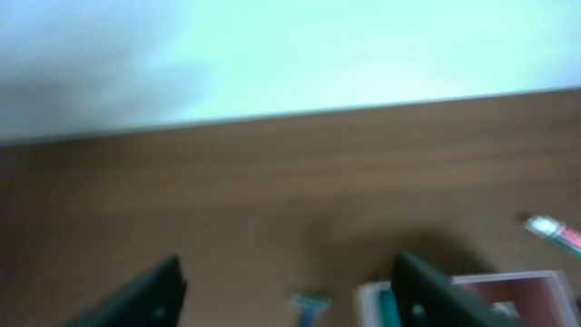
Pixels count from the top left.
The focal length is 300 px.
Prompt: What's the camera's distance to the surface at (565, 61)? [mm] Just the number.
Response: 424

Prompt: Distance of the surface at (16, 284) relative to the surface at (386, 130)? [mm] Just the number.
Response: 619

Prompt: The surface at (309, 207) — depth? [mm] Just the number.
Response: 446

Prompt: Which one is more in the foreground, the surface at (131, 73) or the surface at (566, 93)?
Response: surface at (131, 73)

